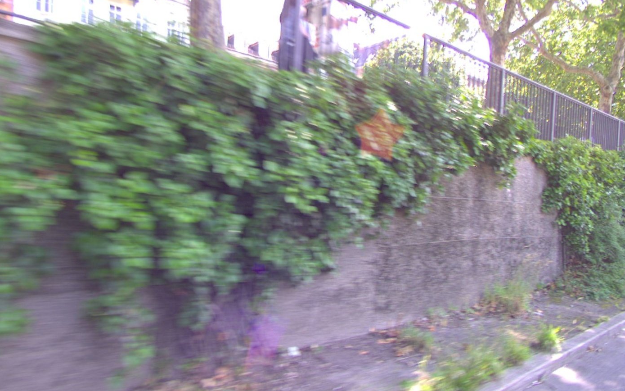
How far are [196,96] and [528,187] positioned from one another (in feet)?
19.3

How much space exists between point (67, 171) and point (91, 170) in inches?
4.9

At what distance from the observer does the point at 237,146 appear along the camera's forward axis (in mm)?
2891

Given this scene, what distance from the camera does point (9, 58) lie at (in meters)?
2.36

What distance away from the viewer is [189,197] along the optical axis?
302 cm

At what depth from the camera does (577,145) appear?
7754 millimetres

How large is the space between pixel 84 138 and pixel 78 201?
0.32 metres

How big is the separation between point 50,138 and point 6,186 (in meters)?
0.34

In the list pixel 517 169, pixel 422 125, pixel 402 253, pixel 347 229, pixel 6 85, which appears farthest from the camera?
pixel 517 169

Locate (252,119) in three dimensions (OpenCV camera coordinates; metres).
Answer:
(-0.44, -0.53, 3.23)

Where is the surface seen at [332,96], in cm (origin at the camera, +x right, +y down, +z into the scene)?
(15, -76, 359)

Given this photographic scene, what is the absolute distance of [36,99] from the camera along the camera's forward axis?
2366mm

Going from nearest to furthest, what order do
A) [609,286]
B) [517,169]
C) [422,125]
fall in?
[422,125] < [517,169] < [609,286]

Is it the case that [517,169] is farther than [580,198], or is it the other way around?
[580,198]

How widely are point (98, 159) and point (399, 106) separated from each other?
2.82 metres

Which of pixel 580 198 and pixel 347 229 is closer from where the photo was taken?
pixel 347 229

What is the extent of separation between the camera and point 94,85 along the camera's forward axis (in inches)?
97.8

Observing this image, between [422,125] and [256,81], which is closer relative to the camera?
[256,81]

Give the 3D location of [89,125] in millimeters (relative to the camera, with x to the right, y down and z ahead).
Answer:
(-1166, -353, 2280)

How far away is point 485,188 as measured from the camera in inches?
240

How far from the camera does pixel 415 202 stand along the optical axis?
4696 millimetres

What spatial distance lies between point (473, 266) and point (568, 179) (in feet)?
9.01

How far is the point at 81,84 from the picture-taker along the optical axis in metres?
2.48
